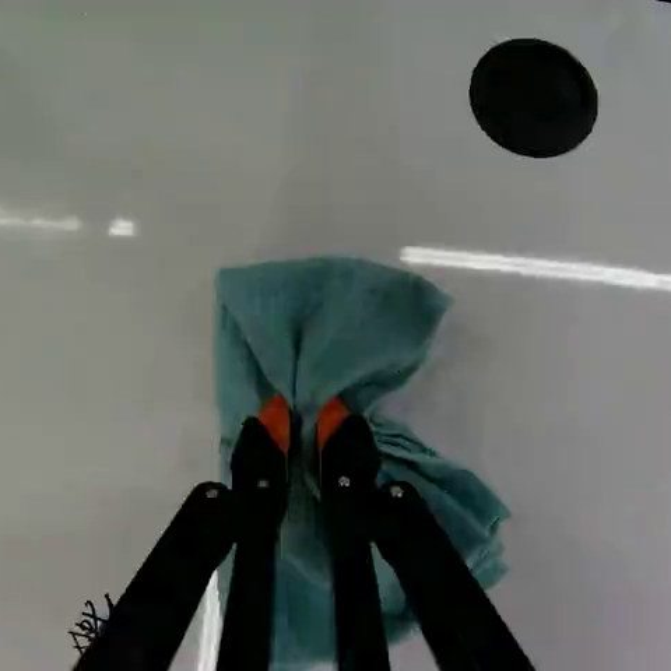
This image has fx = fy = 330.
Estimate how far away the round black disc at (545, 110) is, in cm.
22.8
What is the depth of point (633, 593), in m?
0.20
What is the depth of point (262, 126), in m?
0.23
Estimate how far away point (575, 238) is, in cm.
21.8
